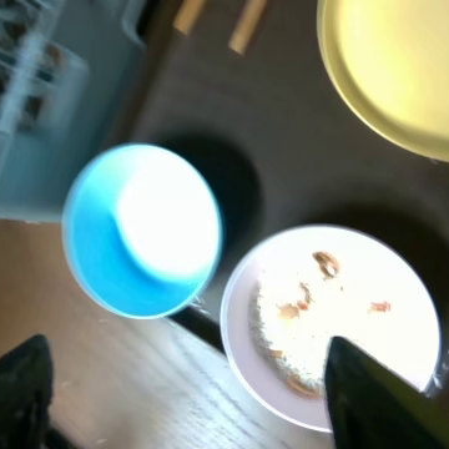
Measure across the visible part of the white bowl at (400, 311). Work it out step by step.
Real span: about 13.0 cm
Opposite edges: (231, 366), (419, 279)
Span in pixels = sqrt((419 - 231)^2 + (366 - 279)^2) = 207 px
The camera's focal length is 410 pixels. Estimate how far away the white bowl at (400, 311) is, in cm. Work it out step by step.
Distance from the camera = focal length * real span / span in pixels = 410 * 13.0 / 207 = 25.7 cm
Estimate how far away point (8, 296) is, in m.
0.387
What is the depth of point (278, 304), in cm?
28.5
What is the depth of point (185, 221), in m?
0.302
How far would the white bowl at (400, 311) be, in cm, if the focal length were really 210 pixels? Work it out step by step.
Distance from the camera = focal length * real span / span in pixels = 210 * 13.0 / 207 = 13.2 cm
